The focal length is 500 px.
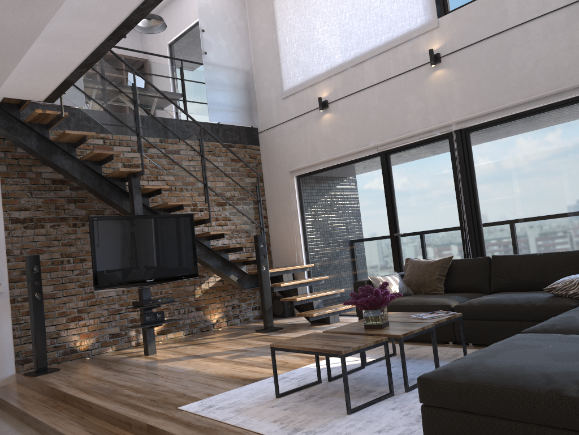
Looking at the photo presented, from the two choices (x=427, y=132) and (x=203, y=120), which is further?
(x=203, y=120)

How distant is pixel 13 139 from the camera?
5.10 m

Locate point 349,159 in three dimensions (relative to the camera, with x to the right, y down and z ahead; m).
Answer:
(0.78, -0.85, 6.53)

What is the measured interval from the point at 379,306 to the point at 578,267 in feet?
6.18

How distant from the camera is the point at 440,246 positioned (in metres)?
5.71

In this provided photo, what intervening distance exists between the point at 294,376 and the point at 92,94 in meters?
3.54

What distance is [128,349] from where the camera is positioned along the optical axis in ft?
19.7

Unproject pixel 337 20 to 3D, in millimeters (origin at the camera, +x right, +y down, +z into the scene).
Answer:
(627, -2688, 6582)

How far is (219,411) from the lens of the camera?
310 cm

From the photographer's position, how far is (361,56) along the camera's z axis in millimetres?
6319

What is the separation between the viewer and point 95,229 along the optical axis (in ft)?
16.6

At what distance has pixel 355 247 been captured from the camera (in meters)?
6.62

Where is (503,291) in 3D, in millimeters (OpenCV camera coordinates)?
(1942, 600, 4551)

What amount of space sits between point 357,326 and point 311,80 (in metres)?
4.37

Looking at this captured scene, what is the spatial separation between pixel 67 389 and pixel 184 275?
181 cm

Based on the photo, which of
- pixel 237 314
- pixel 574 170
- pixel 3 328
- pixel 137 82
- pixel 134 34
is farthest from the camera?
pixel 134 34

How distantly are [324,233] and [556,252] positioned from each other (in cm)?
328

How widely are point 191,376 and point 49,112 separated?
2.94m

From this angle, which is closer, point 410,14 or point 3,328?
point 3,328

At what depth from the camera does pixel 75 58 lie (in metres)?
4.02

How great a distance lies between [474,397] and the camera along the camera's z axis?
1.94 meters

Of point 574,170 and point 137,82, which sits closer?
point 574,170

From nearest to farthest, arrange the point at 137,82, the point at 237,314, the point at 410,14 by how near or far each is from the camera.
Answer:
the point at 410,14
the point at 137,82
the point at 237,314
